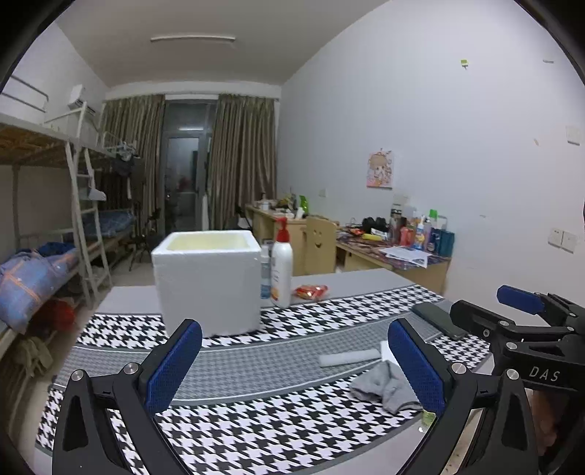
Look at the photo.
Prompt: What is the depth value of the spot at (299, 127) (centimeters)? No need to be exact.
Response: Roughly 289 cm.

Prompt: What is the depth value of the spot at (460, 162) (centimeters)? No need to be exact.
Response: Roughly 98 cm.

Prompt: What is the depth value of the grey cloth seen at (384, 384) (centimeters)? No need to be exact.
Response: Roughly 25 cm.

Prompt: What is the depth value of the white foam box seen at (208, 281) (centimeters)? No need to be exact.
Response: Roughly 33 cm.

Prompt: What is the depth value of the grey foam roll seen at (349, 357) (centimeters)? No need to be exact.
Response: Roughly 33 cm.

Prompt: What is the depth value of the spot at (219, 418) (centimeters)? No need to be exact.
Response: Roughly 21 cm.

